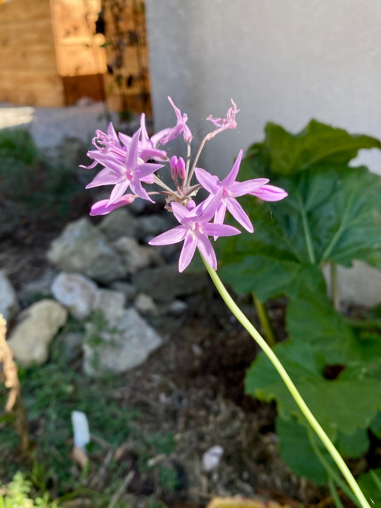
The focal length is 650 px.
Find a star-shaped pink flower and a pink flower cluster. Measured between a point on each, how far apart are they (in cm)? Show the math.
Star-shaped pink flower: pixel (195, 231), depth ≈ 23.3 cm
Pink flower cluster: pixel (180, 199), depth ≈ 23.8 cm
Gap in the image plane ≈ 1.3 cm
Depth gap = 23.8 - 23.3 = 0.5 cm
Distance = sqrt(gap in the image plane^2 + depth gap^2) = sqrt(1.3^2 + 0.5^2) = 1.4 cm
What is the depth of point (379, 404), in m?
0.33
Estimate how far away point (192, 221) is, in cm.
23.0
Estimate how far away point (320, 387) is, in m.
0.35
